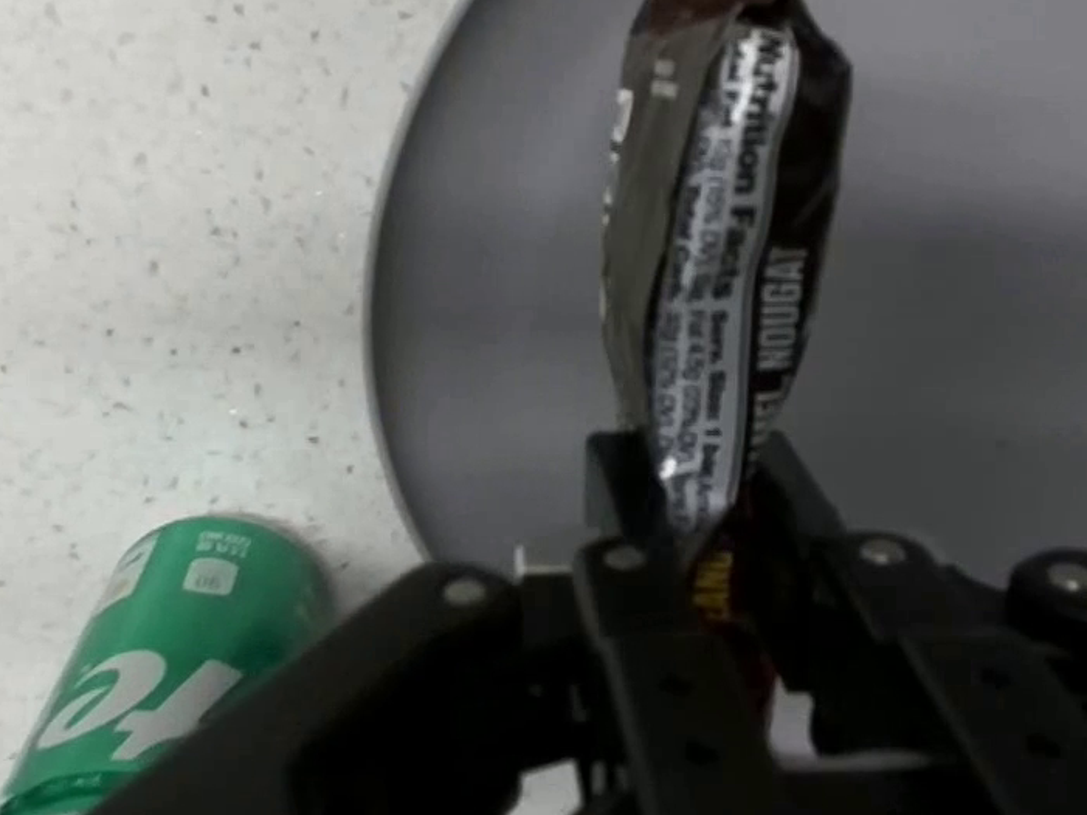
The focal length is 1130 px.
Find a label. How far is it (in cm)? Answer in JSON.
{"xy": [732, 304], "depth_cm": 13.6}
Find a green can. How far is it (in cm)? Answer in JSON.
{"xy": [216, 611], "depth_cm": 24.6}
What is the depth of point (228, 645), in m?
0.237
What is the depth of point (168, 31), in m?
0.239
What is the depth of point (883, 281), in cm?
26.5
